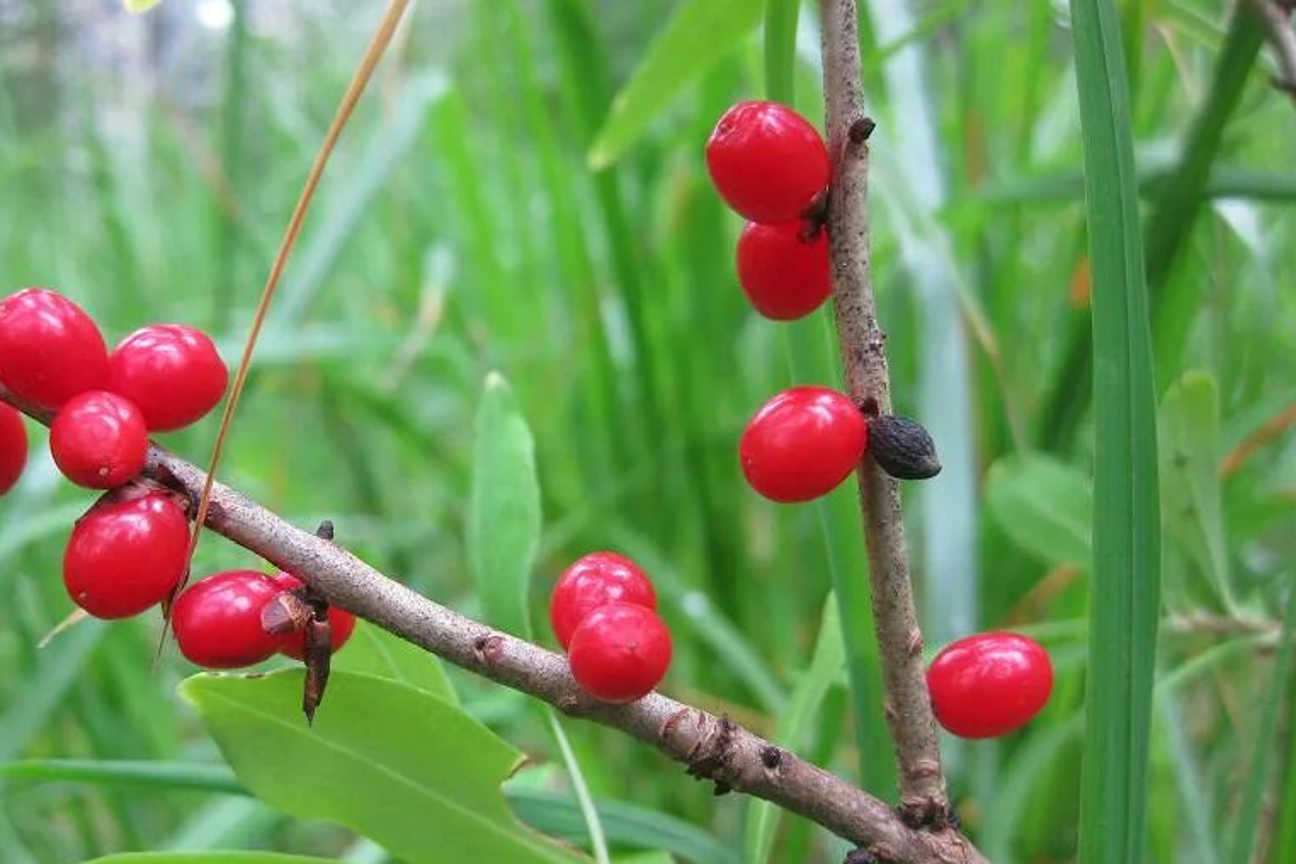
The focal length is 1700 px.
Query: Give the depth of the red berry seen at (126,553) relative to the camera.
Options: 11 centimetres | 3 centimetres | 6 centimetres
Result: 11 centimetres
